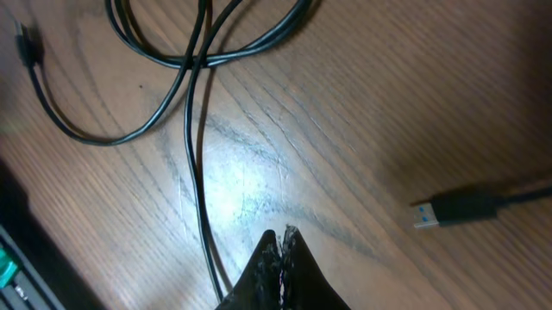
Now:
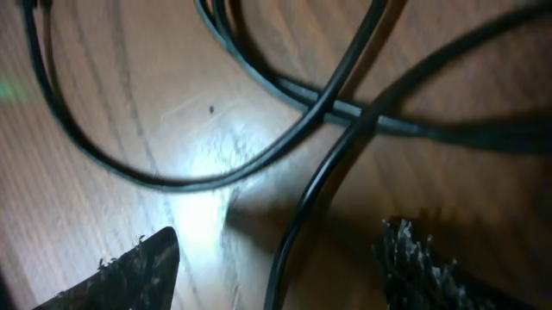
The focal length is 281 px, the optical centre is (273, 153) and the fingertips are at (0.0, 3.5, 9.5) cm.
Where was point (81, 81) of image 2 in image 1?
[69, 97]
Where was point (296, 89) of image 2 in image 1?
[175, 60]
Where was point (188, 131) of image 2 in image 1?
[132, 102]
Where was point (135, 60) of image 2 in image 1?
[96, 75]
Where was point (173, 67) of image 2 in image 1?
[117, 72]
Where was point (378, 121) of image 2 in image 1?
[207, 58]
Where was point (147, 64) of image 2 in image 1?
[102, 75]
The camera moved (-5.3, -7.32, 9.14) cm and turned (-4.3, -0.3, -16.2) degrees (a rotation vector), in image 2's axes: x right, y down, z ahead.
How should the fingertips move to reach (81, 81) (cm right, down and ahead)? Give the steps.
Same point in image 1: (69, 97)
Lens distortion: small
With the camera's turn undone = (69, 97) rotated by (4.3, 0.3, 16.2) degrees = (93, 19)
Disparity in y = 19 - 81 = -62 px
Pixels from centre = 19 - 153 = -134 px
Depth = (focal length * move down - pixels from centre * move ahead) / disparity = (281 * (-7.32) - (-134) * 9.14) / (-62) = (-2056.92 - (-1224.76)) / (-62) = -832.16 / (-62) = 13.4 cm
Right of the camera = (x - centre x) * depth / focal length = (81 - 273) * 13.4 / 281 = -9.2 cm
Down from the camera = (y - centre y) * depth / focal length = (81 - 153) * 13.4 / 281 = -3.4 cm
From the fingertips = (right, down, depth) - fingertips = (-9.2, -3.4, 13.4) - (0.0, 3.5, 9.5) = (-9.2, -6.9, 3.9) cm
Between the fingers? no
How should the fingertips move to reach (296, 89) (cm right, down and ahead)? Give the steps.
Same point in image 1: (175, 60)
Lens distortion: small
With the camera's turn undone = (175, 60) rotated by (4.3, 0.3, 16.2) degrees = (207, 12)
Disparity in x = 207 - 296 = -89 px
Pixels from centre = 207 - 273 = -66 px
Depth = (focal length * move right - pixels from centre * move ahead) / disparity = (281 * (-5.3) - (-66) * 9.14) / (-89) = (-1489.3 - (-603.24)) / (-89) = -886.06 / (-89) = 10.0 cm
Right of the camera = (x - centre x) * depth / focal length = (296 - 273) * 10.0 / 281 = 0.8 cm
Down from the camera = (y - centre y) * depth / focal length = (89 - 153) * 10.0 / 281 = -2.3 cm
From the fingertips = (right, down, depth) - fingertips = (0.8, -2.3, 10.0) - (0.0, 3.5, 9.5) = (0.8, -5.8, 0.5) cm
Between the fingers? no
